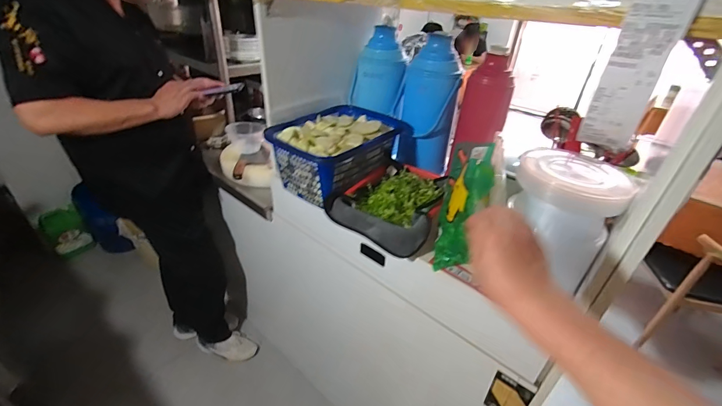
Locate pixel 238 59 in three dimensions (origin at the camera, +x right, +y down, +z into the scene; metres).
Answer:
(-0.543, -0.636, 1.480)

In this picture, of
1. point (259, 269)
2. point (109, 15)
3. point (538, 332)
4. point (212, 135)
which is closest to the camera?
point (538, 332)

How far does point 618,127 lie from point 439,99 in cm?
56.9

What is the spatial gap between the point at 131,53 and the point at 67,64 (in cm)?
15.0

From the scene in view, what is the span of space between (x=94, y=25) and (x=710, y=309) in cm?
267.5

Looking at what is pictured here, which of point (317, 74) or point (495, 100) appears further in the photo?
point (317, 74)

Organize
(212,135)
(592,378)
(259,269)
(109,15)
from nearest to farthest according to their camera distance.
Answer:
(592,378) < (109,15) < (212,135) < (259,269)

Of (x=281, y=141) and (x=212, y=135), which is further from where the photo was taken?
(x=212, y=135)

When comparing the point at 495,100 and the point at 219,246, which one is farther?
the point at 219,246

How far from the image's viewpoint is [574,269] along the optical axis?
595mm

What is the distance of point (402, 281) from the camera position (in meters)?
1.388

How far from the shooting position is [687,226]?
5.077 feet

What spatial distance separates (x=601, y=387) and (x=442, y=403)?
109.2 cm

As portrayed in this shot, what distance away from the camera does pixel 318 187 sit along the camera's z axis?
31.57 inches

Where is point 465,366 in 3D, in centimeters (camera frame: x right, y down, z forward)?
(38.1, 59.5, 121.7)

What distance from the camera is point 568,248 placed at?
0.582 m

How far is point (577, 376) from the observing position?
284mm

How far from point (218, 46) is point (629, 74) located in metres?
1.353

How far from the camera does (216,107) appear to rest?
1.404 metres

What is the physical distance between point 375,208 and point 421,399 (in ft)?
2.849

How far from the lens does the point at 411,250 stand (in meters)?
0.694

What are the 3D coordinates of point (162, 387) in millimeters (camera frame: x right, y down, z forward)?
(-852, 792, 1435)

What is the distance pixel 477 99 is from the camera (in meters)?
0.887
